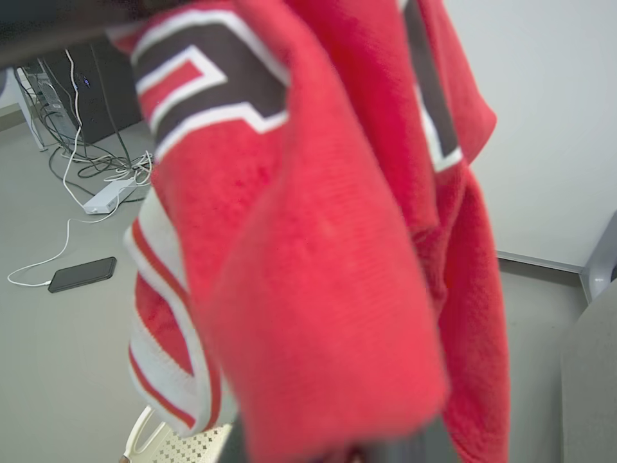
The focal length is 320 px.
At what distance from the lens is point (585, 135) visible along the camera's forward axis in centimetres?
45.7

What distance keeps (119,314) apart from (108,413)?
0.24m

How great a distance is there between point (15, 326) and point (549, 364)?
1.17 m

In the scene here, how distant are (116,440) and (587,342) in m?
0.74

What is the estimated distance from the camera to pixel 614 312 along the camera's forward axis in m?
0.32

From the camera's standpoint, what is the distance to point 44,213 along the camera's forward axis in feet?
3.92

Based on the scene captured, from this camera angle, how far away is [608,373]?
0.29 meters

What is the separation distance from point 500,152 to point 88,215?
4.169ft

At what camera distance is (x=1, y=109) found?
2.03 m

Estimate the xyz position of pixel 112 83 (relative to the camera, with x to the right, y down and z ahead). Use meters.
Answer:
(-1.044, -0.789, 1.741)

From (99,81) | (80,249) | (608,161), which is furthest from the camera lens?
(99,81)

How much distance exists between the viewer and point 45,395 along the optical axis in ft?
2.07

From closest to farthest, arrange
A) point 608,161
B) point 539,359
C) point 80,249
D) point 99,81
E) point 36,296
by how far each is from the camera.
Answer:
point 608,161
point 539,359
point 36,296
point 80,249
point 99,81

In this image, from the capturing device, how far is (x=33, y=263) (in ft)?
3.18

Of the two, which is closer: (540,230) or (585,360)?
(585,360)

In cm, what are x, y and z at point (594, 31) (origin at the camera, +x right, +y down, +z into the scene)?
(40.0, -28.2, 38.0)

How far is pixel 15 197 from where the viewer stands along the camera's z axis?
133.3cm

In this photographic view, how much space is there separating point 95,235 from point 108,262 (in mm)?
187

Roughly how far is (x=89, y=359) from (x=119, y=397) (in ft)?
0.45

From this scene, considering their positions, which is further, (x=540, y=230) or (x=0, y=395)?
(x=0, y=395)

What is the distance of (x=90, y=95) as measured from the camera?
159.2 centimetres

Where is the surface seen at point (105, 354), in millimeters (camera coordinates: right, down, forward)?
(-426, 259, 691)

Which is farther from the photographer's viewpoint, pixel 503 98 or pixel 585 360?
pixel 503 98
